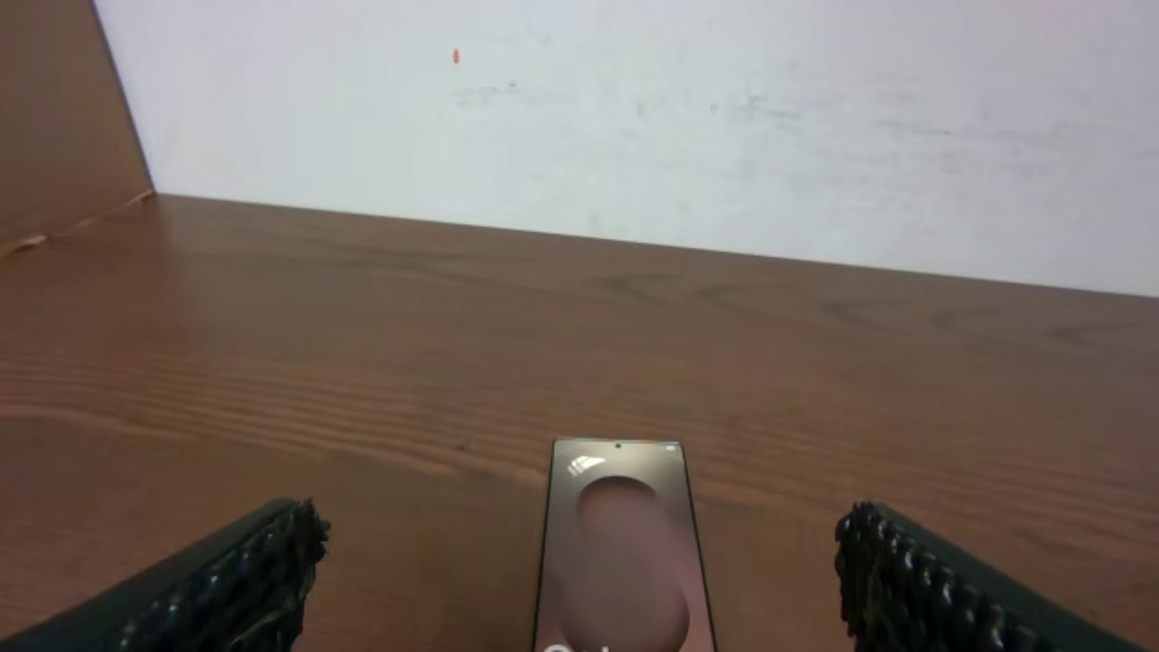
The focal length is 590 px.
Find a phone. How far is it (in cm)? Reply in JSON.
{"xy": [622, 604], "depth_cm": 26.2}
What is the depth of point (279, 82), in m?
0.562
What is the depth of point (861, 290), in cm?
55.1
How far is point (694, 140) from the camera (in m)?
0.555
